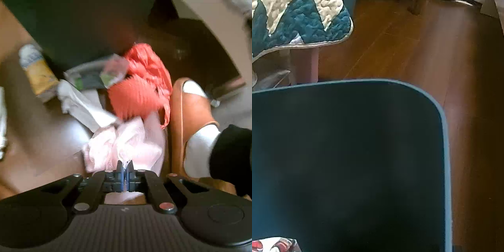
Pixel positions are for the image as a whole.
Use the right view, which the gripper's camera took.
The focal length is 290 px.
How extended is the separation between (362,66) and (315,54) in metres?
0.196

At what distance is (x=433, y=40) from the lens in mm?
1091

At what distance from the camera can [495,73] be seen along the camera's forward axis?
0.959 meters

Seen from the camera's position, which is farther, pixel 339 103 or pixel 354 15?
pixel 354 15

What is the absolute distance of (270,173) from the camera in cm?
24.6

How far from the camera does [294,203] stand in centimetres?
25.9

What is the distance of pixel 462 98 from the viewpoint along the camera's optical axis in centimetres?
80.7

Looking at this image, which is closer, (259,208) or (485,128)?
(259,208)

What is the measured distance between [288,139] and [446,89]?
0.670 m

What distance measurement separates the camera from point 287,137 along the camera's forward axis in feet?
0.751

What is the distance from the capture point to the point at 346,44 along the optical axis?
3.233ft

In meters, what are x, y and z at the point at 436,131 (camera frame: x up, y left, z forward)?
(-0.003, -0.032, 0.161)

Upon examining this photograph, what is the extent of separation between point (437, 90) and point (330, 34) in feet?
1.163

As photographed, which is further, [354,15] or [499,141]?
[354,15]

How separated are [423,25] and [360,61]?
0.446 meters

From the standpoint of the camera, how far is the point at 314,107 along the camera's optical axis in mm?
213

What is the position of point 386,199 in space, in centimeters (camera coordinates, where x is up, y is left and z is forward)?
(-5.8, -0.6, 22.9)

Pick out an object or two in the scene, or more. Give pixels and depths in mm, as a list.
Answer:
- teal bin [312, 159]: 233 mm
